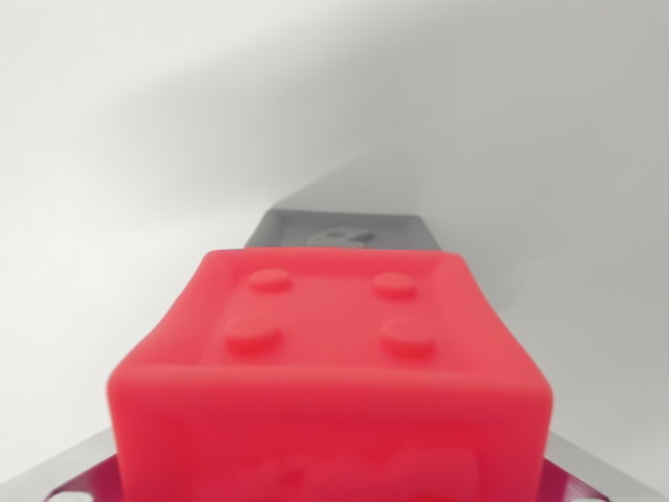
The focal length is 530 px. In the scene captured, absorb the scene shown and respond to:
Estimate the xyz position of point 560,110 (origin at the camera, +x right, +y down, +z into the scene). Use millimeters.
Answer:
(72, -47, 177)

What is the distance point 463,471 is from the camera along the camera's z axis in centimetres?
6.9

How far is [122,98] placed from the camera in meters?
0.177

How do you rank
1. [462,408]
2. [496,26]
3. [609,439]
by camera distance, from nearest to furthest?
[462,408] → [496,26] → [609,439]

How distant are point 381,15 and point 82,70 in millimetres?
99

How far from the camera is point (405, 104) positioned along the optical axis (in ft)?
0.580

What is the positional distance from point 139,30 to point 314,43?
0.183 feet

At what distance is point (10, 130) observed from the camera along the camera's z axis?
0.180 m

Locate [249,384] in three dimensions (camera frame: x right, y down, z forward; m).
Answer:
(-0.012, 0.016, 0.066)

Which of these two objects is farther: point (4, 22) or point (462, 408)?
point (4, 22)

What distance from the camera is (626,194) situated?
186 millimetres

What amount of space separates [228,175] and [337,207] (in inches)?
1.55

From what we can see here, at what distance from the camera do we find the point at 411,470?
69mm

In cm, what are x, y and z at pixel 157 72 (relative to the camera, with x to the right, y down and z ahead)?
(-6.1, -5.9, 17.4)

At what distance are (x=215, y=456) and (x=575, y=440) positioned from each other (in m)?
0.190

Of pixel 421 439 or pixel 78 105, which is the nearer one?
pixel 421 439

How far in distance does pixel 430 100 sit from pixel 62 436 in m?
0.194

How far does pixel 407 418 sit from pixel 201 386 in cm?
2.6

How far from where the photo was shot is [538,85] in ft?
0.574

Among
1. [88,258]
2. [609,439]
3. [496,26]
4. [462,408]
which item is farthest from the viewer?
[609,439]

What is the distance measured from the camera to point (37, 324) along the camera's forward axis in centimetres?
20.1

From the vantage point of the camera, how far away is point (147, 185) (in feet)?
0.608
